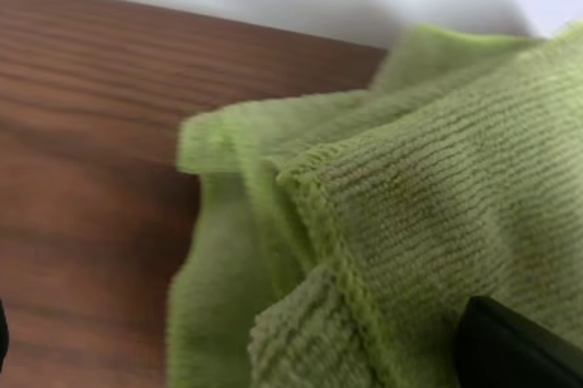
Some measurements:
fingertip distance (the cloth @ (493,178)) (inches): 3
